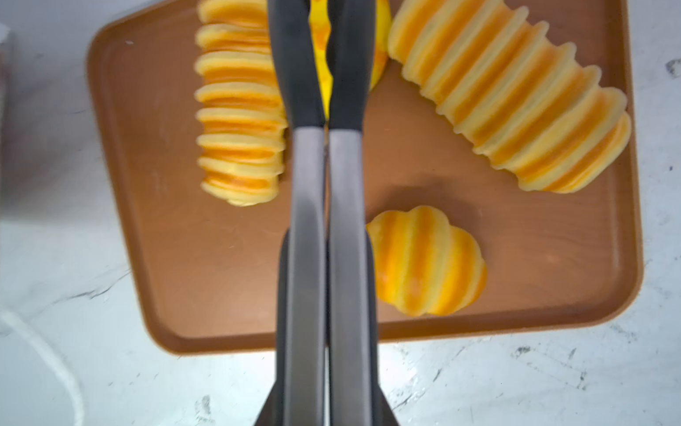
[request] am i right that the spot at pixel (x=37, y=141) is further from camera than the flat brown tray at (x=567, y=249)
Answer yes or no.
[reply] yes
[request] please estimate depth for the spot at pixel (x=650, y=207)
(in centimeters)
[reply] 20.5 cm from the camera.
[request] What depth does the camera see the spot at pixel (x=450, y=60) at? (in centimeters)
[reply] The spot at pixel (x=450, y=60) sits about 17.2 cm away.
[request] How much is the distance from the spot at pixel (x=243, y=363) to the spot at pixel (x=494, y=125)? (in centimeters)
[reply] Approximately 26.4 cm.
